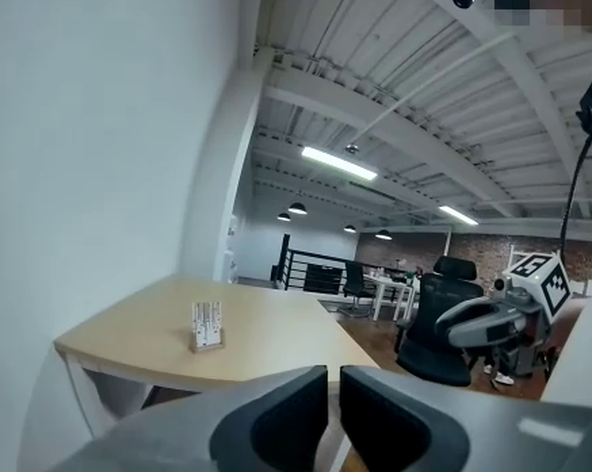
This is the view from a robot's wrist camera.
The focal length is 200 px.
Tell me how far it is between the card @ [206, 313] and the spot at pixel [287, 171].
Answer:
14.8 ft
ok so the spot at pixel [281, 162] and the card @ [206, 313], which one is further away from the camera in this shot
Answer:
the spot at pixel [281, 162]
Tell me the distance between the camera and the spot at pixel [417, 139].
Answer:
7.1 ft
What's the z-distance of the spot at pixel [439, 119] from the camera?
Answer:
6.3 ft
